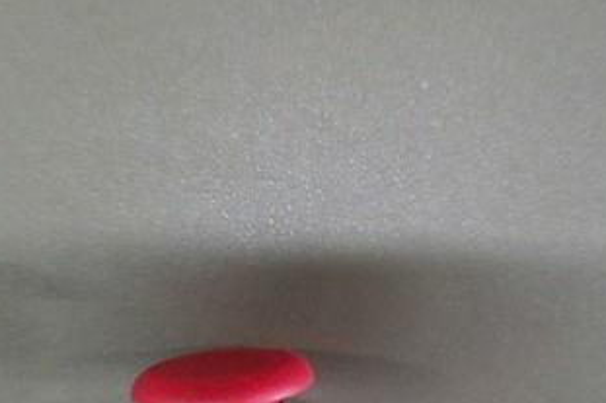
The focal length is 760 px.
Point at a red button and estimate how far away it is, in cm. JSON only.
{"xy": [221, 392], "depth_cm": 15.2}
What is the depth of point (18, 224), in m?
0.18
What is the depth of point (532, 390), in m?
0.18
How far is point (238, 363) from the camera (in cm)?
16.3
